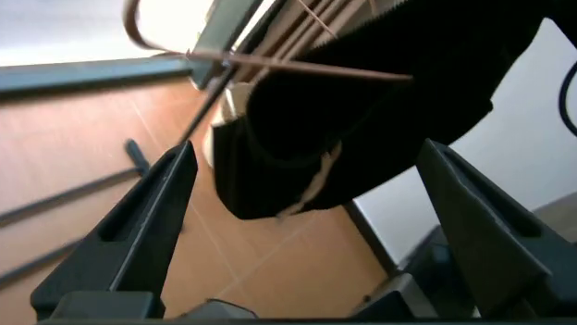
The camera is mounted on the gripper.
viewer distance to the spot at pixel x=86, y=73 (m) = 1.164
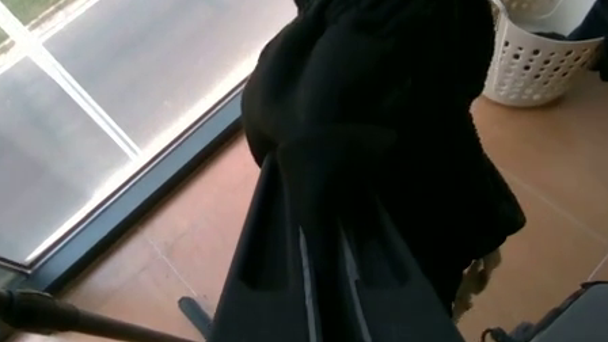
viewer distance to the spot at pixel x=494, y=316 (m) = 1.061
